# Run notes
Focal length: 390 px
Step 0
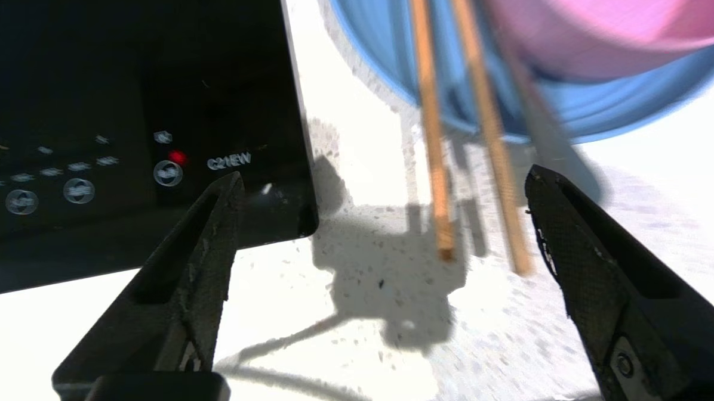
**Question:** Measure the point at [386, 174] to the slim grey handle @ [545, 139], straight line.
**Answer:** 76 millimeters

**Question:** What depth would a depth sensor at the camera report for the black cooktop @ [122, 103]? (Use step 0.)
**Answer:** 206 millimeters

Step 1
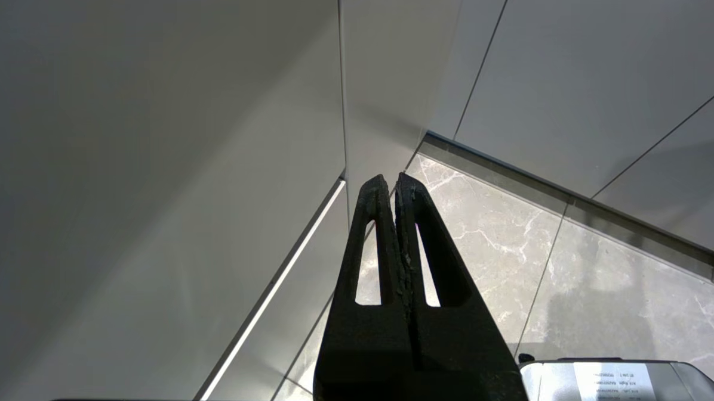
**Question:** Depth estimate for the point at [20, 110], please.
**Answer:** 112 millimeters

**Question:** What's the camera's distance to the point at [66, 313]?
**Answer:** 163 millimeters

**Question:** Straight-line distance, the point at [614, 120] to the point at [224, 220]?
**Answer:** 678 millimeters

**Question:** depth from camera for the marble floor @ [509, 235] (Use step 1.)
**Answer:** 914 millimeters

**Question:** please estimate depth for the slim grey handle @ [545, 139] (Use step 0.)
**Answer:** 178 millimeters

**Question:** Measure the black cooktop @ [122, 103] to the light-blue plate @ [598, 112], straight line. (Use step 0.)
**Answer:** 239 millimeters

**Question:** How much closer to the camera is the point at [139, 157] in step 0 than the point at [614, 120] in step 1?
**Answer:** 456 millimeters

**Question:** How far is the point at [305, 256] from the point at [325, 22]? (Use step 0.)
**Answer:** 126 millimeters

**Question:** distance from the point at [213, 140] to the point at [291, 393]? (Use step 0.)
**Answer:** 133 millimeters

